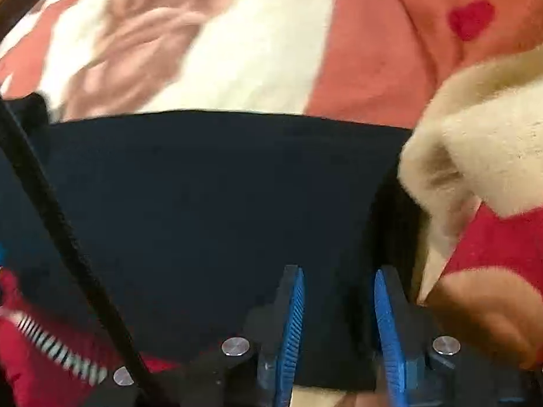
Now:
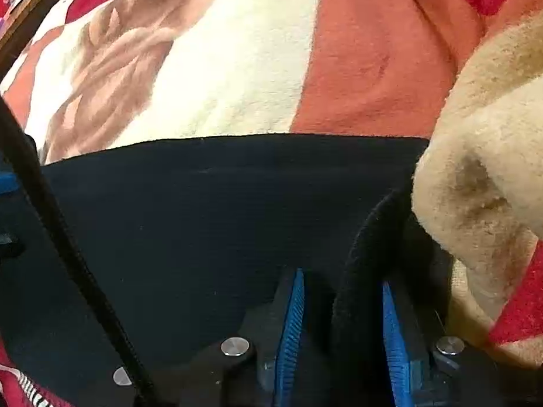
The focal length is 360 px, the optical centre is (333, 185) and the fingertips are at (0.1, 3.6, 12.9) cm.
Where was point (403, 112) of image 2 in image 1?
[394, 107]
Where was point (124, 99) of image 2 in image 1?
[153, 71]
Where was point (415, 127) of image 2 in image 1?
[402, 120]
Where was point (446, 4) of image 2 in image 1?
[436, 27]
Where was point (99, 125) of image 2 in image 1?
[127, 91]
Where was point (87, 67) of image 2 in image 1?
[111, 36]
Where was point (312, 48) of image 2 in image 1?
[325, 48]
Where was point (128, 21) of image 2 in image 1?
[155, 0]
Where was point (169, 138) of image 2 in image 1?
[199, 109]
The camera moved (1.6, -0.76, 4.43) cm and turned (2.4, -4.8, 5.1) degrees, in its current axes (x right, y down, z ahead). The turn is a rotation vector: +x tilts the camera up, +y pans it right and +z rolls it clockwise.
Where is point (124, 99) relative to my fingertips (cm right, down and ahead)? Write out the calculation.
Same point in image 1: (153, 71)
Lens distortion: too large to triangulate
Depth ~ 19.7 cm
Right of the camera ~ -13.3 cm
Down from the camera ~ -5.5 cm
From the fingertips = (right, down, depth) - fingertips = (-13.3, -5.5, 19.7) - (0.1, 3.6, 12.9) = (-13.4, -9.1, 6.8) cm
Between the fingers? no
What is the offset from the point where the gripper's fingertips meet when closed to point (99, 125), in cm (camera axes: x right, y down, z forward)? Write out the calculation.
Same point in image 1: (127, 91)
Lens distortion: too large to triangulate
Depth ~ 19.9 cm
Right of the camera ~ -15.4 cm
Down from the camera ~ -4.0 cm
From the fingertips = (right, down, depth) - fingertips = (-15.4, -4.0, 19.9) - (0.1, 3.6, 12.9) = (-15.5, -7.6, 7.0) cm
Between the fingers? no
